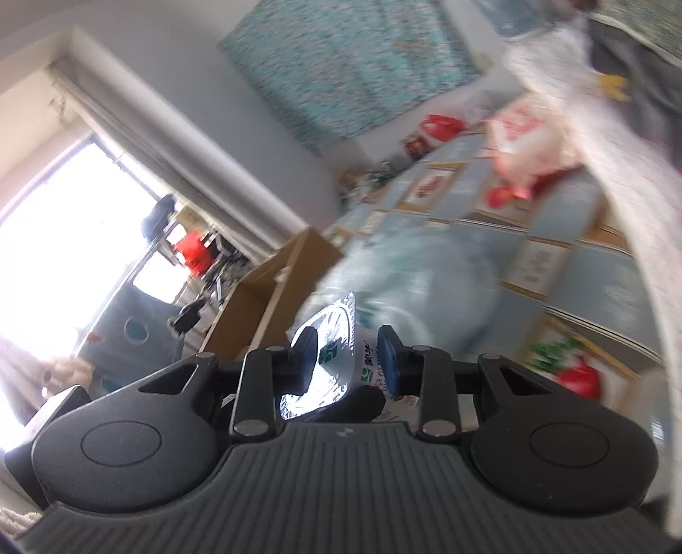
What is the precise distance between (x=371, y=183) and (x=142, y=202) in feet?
7.718

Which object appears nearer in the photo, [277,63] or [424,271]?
[424,271]

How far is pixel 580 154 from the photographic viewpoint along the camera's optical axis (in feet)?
0.946

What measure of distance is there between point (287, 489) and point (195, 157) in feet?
7.232

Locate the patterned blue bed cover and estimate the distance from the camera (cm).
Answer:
(597, 264), 22.3 cm

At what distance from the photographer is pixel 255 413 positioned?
0.063 m

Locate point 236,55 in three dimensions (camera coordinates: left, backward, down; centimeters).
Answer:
(77.5, -175.7, -148.7)

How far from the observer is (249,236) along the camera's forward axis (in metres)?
2.147

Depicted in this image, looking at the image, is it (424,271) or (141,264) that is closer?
(424,271)

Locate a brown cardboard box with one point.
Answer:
(264, 298)

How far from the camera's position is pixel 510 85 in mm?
1322

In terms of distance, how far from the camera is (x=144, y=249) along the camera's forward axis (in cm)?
268.7

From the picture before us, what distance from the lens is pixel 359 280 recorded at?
0.332 metres

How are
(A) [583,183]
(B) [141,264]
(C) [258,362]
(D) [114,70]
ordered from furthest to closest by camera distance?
(B) [141,264], (D) [114,70], (A) [583,183], (C) [258,362]

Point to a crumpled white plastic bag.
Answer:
(409, 273)

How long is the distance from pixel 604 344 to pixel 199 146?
2142 millimetres

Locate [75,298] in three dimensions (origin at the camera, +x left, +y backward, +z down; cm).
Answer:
(258.3, -216.9, 29.6)

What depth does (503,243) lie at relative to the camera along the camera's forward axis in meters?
0.346

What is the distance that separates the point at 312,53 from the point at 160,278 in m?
2.517

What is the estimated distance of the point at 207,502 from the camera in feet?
0.120
